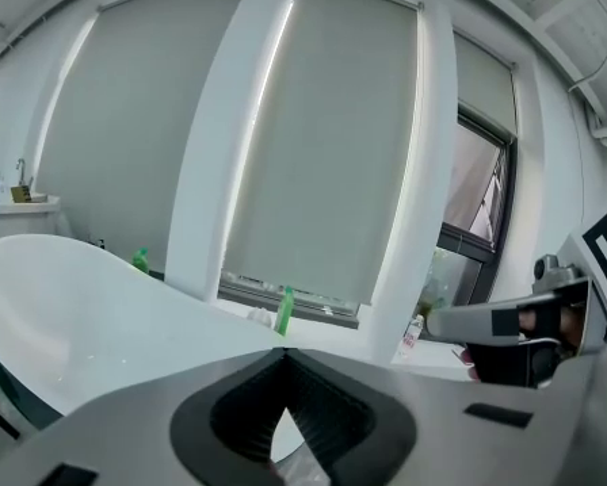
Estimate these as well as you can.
Give me the range from the camera to pixel (411, 167).

About 902 millimetres.

Give me the range from the camera to pixel (373, 222).

About 933 millimetres.

Give me the range from the camera to pixel (228, 178).

About 768 millimetres.

Give me the range from the camera to pixel (182, 186).

About 715 millimetres.

Give me the range from the camera to pixel (327, 234).

About 930 millimetres.

Give me the range from the camera to pixel (354, 203).

About 921 millimetres.

